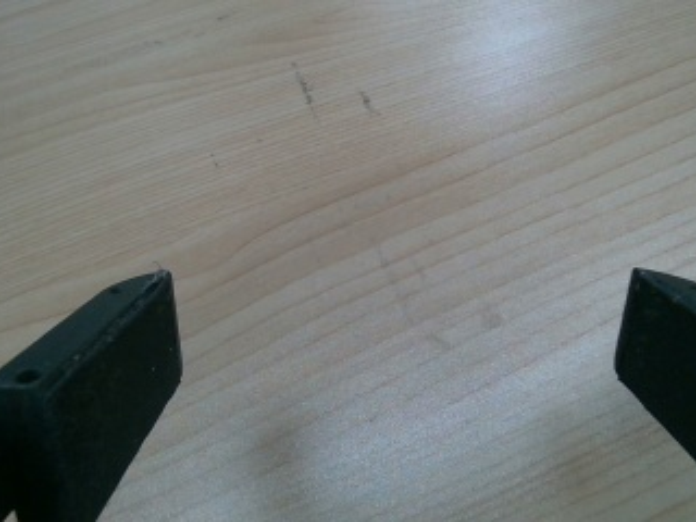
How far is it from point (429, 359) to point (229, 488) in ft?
0.21

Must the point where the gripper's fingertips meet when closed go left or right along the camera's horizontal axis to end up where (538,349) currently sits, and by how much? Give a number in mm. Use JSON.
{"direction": "right", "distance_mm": 45}

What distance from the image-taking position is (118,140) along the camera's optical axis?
0.646 ft

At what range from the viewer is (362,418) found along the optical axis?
131 millimetres

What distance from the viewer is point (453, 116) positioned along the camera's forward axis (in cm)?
18.2

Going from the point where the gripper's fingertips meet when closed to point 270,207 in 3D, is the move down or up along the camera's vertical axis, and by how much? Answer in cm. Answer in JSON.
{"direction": "up", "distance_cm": 2.7}

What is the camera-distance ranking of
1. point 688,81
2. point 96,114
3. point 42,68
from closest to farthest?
point 688,81 → point 96,114 → point 42,68

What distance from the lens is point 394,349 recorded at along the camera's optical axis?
0.14 meters

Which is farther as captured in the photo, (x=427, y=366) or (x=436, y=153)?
(x=436, y=153)

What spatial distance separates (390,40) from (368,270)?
11.5cm

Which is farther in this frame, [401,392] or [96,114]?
[96,114]

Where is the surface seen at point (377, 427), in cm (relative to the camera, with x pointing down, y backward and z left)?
(4.6, -13.0, -0.8)

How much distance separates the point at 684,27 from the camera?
192 millimetres

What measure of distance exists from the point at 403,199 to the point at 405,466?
0.285ft

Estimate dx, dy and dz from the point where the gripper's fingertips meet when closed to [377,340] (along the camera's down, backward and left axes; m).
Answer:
(0.016, -0.028, 0.000)

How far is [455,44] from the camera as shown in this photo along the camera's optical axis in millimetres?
202

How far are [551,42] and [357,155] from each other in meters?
0.10

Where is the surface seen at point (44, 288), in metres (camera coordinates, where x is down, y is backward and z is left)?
(0.010, -0.165, 0.107)

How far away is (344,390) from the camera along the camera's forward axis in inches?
5.35

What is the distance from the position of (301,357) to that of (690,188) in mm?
139

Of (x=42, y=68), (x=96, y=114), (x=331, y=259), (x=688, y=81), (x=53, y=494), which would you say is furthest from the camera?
(x=42, y=68)

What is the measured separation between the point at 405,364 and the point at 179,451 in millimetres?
69

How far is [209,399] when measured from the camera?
139 millimetres

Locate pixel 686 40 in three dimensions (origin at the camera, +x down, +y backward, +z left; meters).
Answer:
(-0.089, -0.188, -0.136)

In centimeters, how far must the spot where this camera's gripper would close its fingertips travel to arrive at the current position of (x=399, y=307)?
3.4

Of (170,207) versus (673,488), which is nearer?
(673,488)

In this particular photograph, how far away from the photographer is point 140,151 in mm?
192
